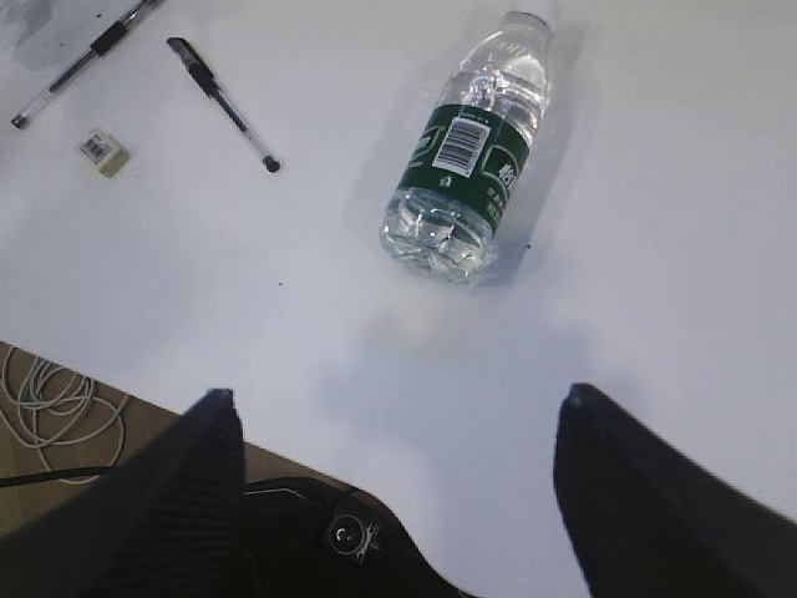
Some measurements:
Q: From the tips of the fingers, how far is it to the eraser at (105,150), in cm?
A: 39.5
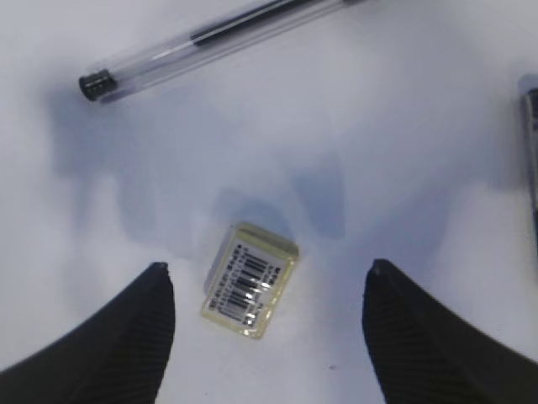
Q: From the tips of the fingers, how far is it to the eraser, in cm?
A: 1.0
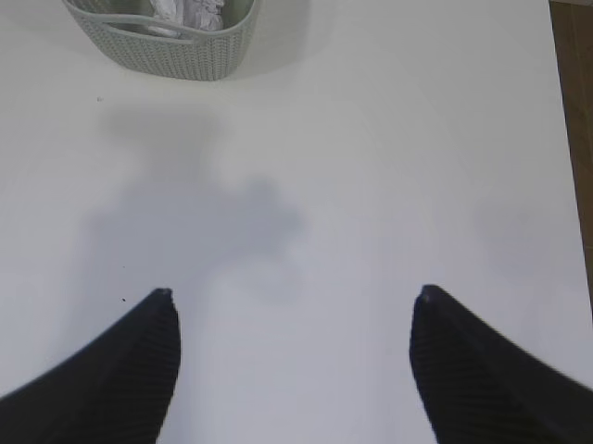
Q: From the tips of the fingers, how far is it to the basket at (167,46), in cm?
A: 29.6
